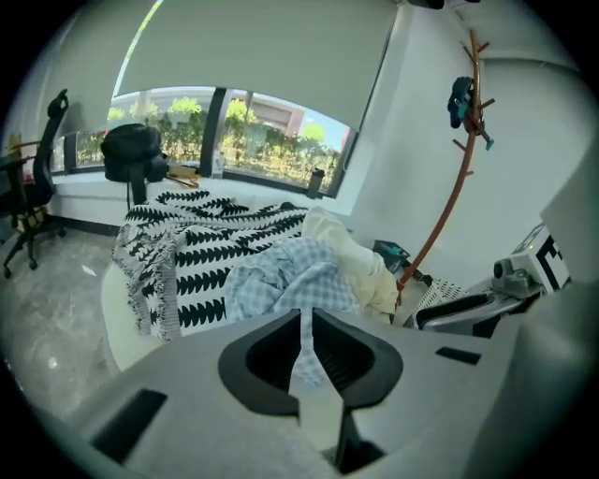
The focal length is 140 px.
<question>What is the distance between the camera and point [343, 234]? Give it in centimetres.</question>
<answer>51.0 cm</answer>
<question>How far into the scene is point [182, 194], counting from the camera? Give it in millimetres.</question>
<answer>382 mm</answer>
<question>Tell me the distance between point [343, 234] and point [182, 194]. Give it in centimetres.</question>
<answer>58.2 cm</answer>
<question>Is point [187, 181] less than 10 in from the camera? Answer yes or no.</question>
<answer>no</answer>
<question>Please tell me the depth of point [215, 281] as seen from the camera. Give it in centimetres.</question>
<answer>27.2 cm</answer>
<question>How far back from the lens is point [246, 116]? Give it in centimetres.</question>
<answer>68.4 cm</answer>
